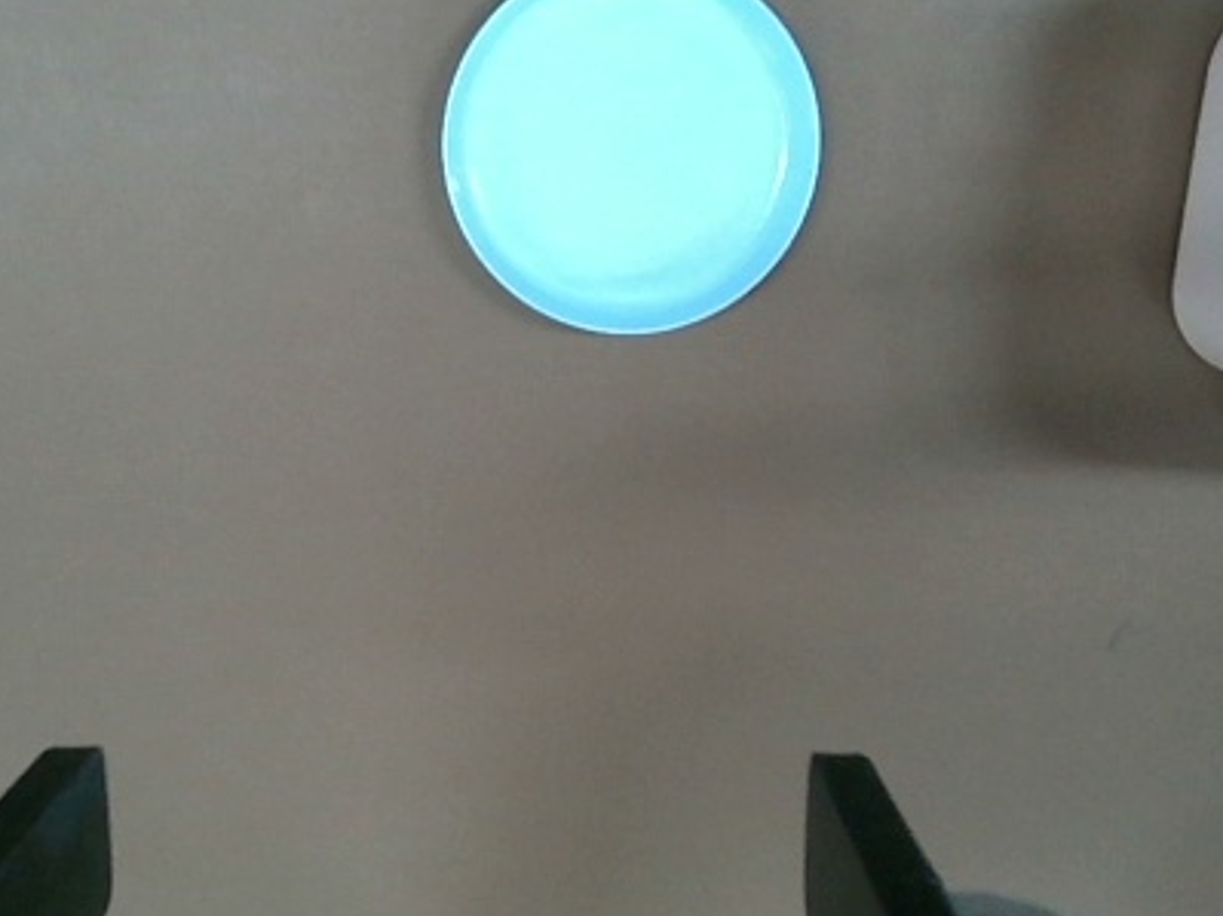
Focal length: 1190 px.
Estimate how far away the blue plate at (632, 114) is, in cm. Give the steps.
Real size ~ 18.6 cm
Edge pixels: (442, 142), (819, 142)
Size in pixels = 819 - 442 = 377 px
Distance = focal length * real size / size in pixels = 1190 * 18.6 / 377 = 58.7 cm
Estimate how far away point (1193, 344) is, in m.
0.606
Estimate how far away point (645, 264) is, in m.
0.607
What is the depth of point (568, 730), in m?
0.659
